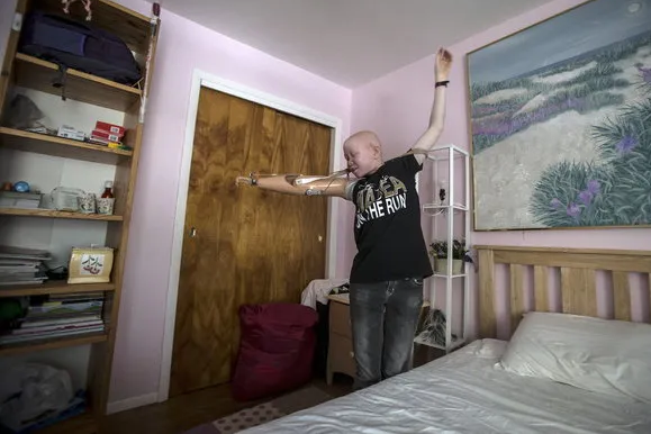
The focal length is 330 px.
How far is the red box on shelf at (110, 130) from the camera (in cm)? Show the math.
Endpoints: (95, 124), (125, 133)
True size ≈ 16.6 cm
Apparent size = √((125 − 95)² + (133 − 124)²) = 31 px
Distance from the camera = focal length × true size / apparent size = 330 × 16.6 / 31 = 176.7 cm
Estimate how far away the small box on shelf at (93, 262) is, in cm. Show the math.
Endpoints: (68, 265), (113, 265)
True size ≈ 21.6 cm
Apparent size = 113 − 68 = 45 px
Distance from the camera = focal length × true size / apparent size = 330 × 21.6 / 45 = 158.4 cm
